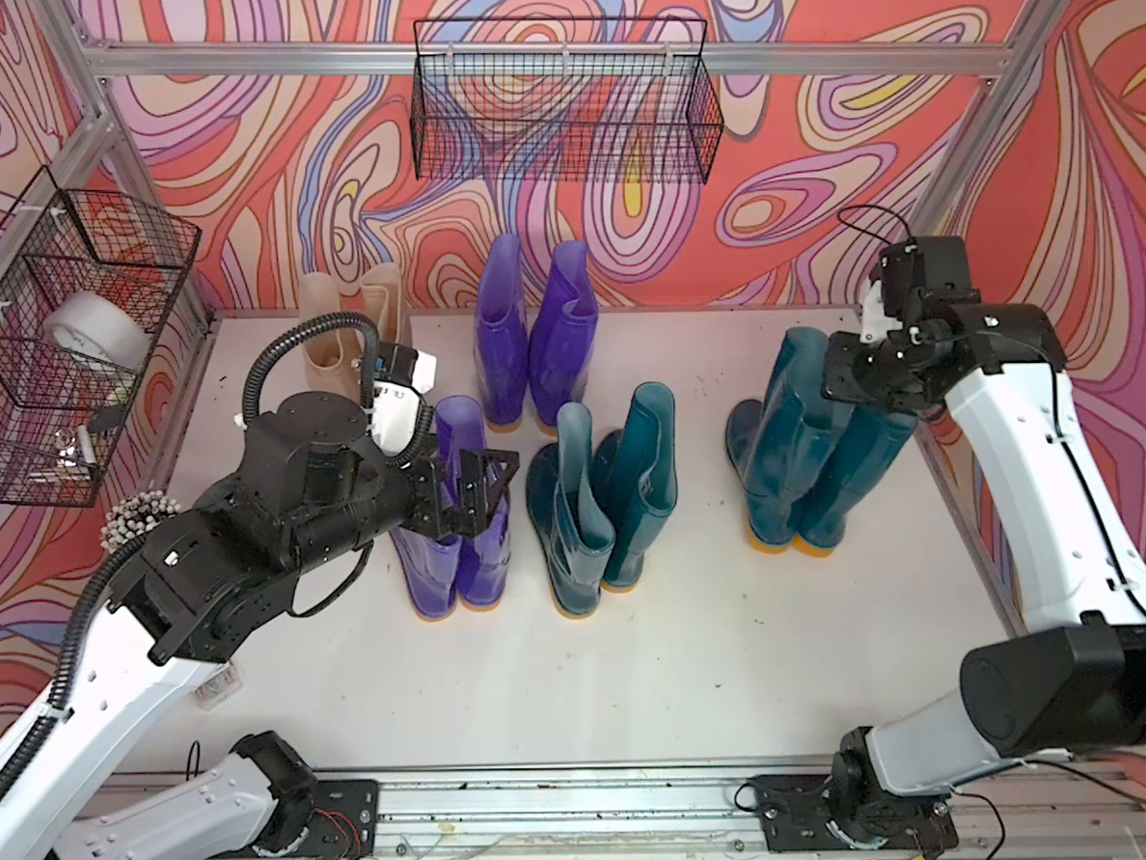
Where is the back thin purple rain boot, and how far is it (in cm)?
(501, 321), 85.4 cm
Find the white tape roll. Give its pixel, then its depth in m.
(96, 326), 0.752 m
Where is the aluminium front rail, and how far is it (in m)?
(445, 843), 0.742 m
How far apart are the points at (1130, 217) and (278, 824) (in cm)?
105.8
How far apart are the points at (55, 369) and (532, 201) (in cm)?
69.1
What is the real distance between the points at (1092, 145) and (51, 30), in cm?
123.0
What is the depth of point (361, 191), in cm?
109.3
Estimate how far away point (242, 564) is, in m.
0.42
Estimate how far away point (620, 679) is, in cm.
85.1
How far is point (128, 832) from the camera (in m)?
0.52
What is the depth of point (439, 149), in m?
1.05
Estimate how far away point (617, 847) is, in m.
0.74
